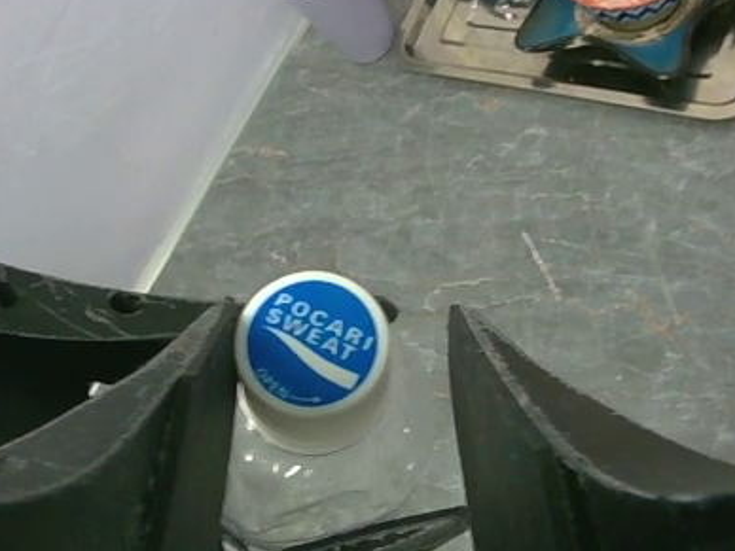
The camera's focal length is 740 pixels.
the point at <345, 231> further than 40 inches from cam no
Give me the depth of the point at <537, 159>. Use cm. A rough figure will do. Depth: 63 centimetres.
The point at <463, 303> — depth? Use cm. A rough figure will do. It's about 62 centimetres away.
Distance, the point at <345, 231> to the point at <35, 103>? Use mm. Best guess: 318 millimetres.
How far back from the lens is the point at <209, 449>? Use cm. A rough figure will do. That's 12 centimetres.
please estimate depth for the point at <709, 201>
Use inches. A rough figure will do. Around 22 inches.
